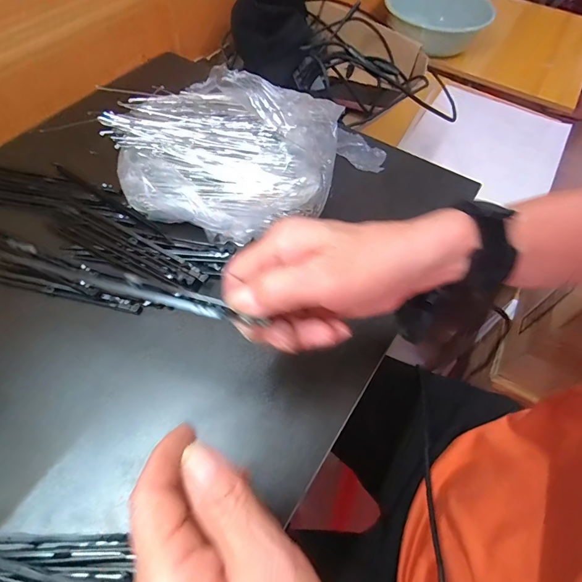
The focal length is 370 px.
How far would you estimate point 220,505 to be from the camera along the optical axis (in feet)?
0.499

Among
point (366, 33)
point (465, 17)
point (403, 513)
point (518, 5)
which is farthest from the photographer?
point (518, 5)

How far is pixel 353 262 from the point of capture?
0.636 ft

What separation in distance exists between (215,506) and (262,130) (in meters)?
0.347

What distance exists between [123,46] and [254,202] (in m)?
0.395

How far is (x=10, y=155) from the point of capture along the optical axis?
435mm

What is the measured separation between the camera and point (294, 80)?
1.995ft

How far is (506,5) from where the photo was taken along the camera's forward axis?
1325 millimetres

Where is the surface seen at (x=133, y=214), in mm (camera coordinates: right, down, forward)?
(-161, -79, 378)

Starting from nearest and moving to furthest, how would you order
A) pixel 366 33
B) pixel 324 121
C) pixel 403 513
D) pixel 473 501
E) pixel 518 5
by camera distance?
pixel 473 501, pixel 324 121, pixel 403 513, pixel 366 33, pixel 518 5

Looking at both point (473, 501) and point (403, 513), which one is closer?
point (473, 501)

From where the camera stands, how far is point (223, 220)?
0.353 meters

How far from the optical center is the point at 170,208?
1.157 ft

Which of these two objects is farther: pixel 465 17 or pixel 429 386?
pixel 465 17

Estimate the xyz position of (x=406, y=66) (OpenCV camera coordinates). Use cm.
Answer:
(23.3, -45.4, 74.8)

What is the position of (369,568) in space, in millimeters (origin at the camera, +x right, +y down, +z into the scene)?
(97, 342, 455)

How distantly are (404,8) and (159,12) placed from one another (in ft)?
3.013

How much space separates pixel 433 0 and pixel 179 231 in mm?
1226

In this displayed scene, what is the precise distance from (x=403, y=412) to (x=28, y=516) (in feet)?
1.503

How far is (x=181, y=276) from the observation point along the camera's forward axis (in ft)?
1.107

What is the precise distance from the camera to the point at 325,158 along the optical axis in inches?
15.93

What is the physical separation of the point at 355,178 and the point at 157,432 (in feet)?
1.151

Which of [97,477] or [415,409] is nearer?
[97,477]
